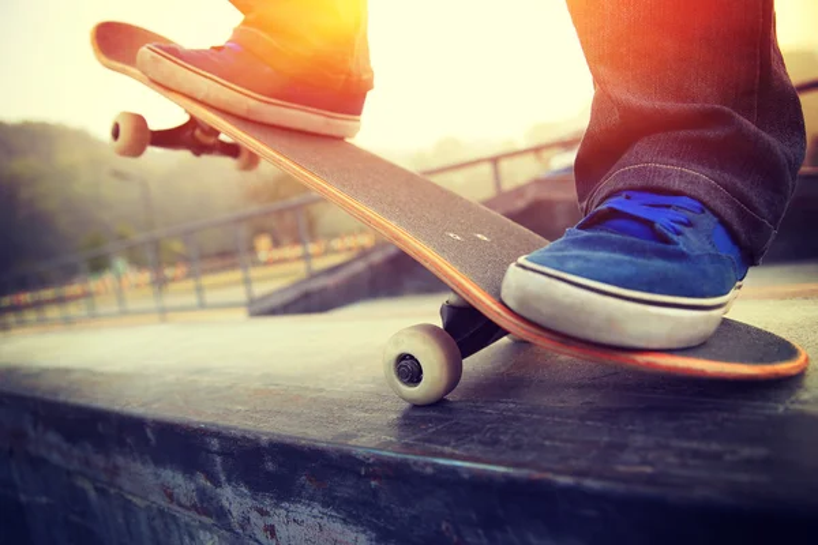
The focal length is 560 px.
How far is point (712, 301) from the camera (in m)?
0.372
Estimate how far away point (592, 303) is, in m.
0.354
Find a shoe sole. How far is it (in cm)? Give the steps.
Position in the image: (610, 311)
Edges: (501, 292), (716, 327)
Apparent size = √((716 − 501)² + (327 − 292)²) = 218 px
Real size ≈ 14.1 cm
Depth = focal length × real size / apparent size = 560 × 14.1 / 218 = 36.2 cm
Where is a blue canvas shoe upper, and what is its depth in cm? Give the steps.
Position in the image: (649, 248)
Edges: (526, 256), (745, 256)
Apparent size = 745 − 526 = 219 px
Real size ≈ 14.6 cm
Depth = focal length × real size / apparent size = 560 × 14.6 / 219 = 37.3 cm
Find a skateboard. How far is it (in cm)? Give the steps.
Position in the image: (430, 240)
Edges: (92, 38), (784, 376)
Apparent size = √((784 − 92)² + (376 − 38)²) = 770 px
Real size ≈ 67.5 cm
Depth = focal length × real size / apparent size = 560 × 67.5 / 770 = 49.1 cm
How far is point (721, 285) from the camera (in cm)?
37.9
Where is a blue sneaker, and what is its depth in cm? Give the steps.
Position in the image: (633, 275)
Edges: (502, 292), (745, 259)
Apparent size = √((745 − 502)² + (292 − 259)²) = 245 px
Real size ≈ 16.1 cm
Depth = focal length × real size / apparent size = 560 × 16.1 / 245 = 36.8 cm
